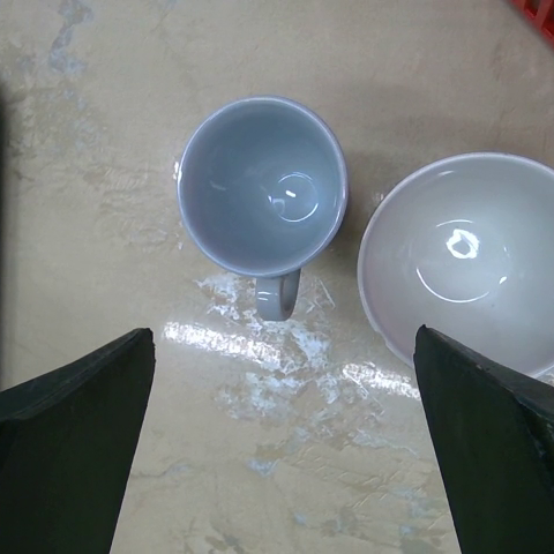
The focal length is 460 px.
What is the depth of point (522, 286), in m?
0.258
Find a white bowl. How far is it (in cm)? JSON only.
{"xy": [486, 266], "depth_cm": 27.4}
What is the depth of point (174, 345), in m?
0.344
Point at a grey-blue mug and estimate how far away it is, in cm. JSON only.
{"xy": [261, 191], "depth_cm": 28.4}
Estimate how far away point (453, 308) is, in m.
0.277
